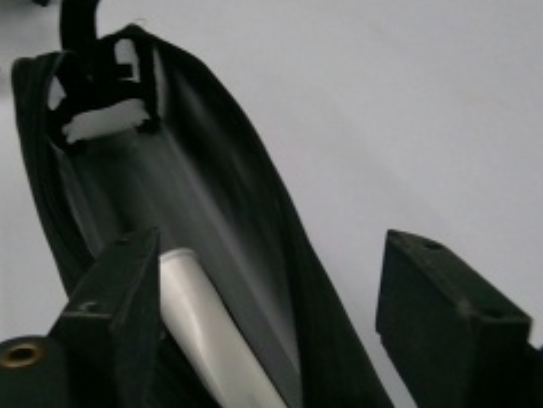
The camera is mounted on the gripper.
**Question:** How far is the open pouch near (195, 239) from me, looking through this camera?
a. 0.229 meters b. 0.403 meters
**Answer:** a.

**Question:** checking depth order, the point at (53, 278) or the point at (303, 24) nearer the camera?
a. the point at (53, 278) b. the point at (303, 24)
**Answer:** a.

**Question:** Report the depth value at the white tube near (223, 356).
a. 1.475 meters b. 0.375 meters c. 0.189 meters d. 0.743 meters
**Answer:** c.

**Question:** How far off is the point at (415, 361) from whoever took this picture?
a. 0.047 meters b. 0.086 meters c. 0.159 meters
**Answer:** b.

